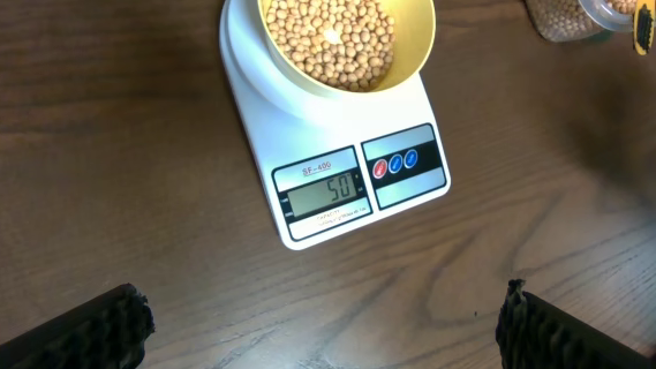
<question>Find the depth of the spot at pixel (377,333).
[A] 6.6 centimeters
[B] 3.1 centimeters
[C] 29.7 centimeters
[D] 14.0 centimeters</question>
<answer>[C]</answer>
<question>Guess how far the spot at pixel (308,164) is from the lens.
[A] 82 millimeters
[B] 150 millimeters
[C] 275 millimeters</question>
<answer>[C]</answer>
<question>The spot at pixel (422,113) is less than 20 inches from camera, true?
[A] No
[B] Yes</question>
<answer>[B]</answer>
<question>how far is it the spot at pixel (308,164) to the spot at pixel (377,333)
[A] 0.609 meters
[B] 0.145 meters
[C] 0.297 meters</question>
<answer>[B]</answer>
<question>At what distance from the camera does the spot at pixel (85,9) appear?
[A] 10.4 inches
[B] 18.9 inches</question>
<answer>[A]</answer>
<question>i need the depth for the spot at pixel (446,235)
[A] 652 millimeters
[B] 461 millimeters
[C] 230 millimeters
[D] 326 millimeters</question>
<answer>[D]</answer>
